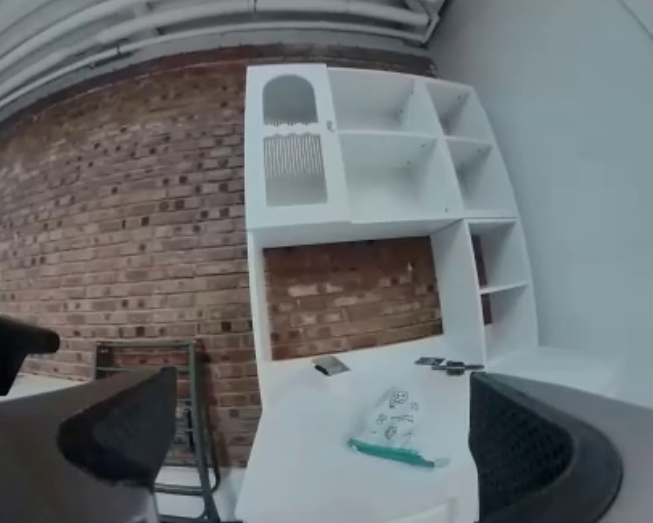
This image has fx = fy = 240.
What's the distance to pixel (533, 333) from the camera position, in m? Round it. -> 0.77 m
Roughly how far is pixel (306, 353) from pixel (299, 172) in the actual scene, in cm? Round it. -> 68 cm
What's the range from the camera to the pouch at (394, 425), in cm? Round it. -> 42 cm
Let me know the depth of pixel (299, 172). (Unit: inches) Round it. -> 28 in
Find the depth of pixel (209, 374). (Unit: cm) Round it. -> 87 cm
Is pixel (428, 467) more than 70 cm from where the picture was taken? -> No
